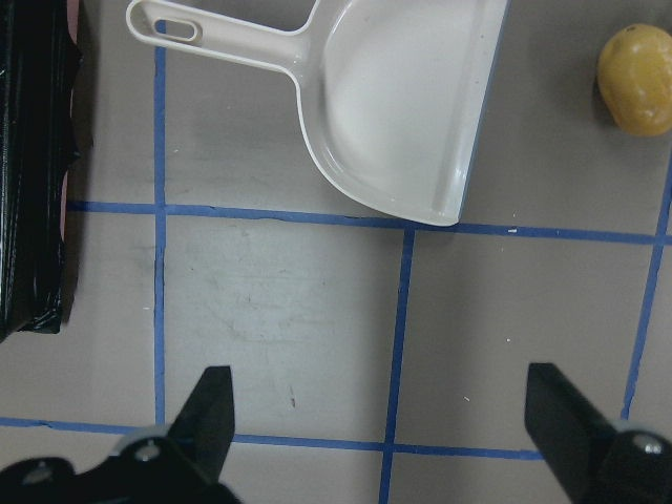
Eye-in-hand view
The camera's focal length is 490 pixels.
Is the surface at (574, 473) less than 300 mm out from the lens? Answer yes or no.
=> yes
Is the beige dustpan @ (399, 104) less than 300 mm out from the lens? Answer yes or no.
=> no
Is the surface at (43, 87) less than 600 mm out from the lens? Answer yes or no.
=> yes
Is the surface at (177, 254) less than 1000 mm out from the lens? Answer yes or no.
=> yes
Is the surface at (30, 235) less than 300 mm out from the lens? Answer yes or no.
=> no
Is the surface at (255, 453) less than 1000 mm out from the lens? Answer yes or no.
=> yes
